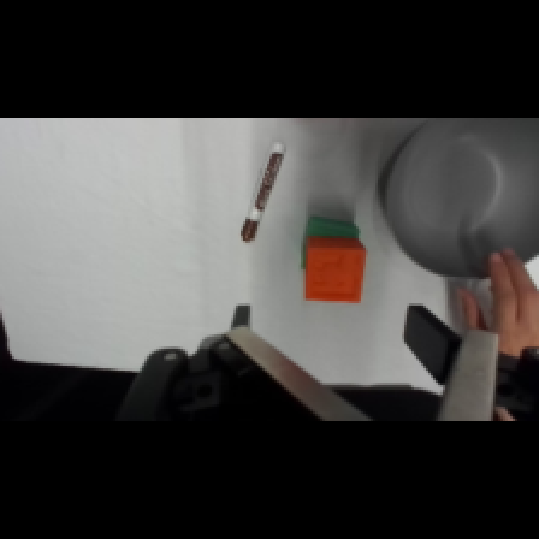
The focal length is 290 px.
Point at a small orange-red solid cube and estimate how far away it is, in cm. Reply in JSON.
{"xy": [335, 265], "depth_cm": 29.0}
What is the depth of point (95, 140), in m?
0.372
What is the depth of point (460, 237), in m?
0.347
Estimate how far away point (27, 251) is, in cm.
43.3
